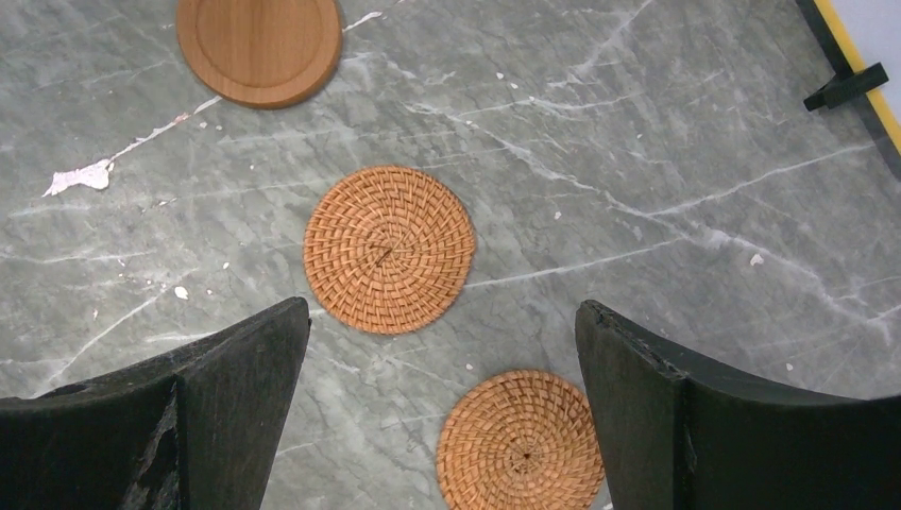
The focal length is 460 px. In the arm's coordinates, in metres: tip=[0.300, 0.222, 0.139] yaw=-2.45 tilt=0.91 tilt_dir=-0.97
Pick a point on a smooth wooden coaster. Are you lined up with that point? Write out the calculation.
Smooth wooden coaster: pixel (260, 45)
Going straight down, the gripper lands at: (425, 292)
Offset right in the image ≈ -0.095 m
Offset up in the image ≈ 0.141 m
Image right, in the arm's axes = (cos(yaw), sin(yaw)) = (cos(-2.45), sin(-2.45)) = (-0.770, -0.638)
Image up, in the arm's axes = (-sin(yaw), cos(yaw)) = (0.638, -0.770)
Move = offset right * image right + offset up * image up = -0.095 * (-0.770, -0.638) + 0.141 * (0.638, -0.770) = (0.163, -0.048) m
Goal = tip + move = (0.300, 0.222) + (0.163, -0.048) = (0.463, 0.174) m
Distance to move = sqrt(0.163^2 + (-0.048)^2) = 0.170 m
Lined up (within 0.02 m)? 0.170 >= 0.02, so no
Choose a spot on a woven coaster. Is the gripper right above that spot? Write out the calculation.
Woven coaster: pixel (389, 238)
Going straight down, the gripper lands at: (425, 292)
Offset right in the image ≈ -0.021 m
Offset up in the image ≈ 0.032 m
Image right, in the arm's axes = (cos(yaw), sin(yaw)) = (cos(-2.45), sin(-2.45)) = (-0.770, -0.638)
Image up, in the arm's axes = (-sin(yaw), cos(yaw)) = (0.638, -0.770)
Move = offset right * image right + offset up * image up = -0.021 * (-0.770, -0.638) + 0.032 * (0.638, -0.770) = (0.037, -0.011) m
Goal = tip + move = (0.300, 0.222) + (0.037, -0.011) = (0.337, 0.211) m
Distance to move = sqrt(0.037^2 + (-0.011)^2) = 0.039 m
Lined up (within 0.02 m)? 0.039 >= 0.02, so no
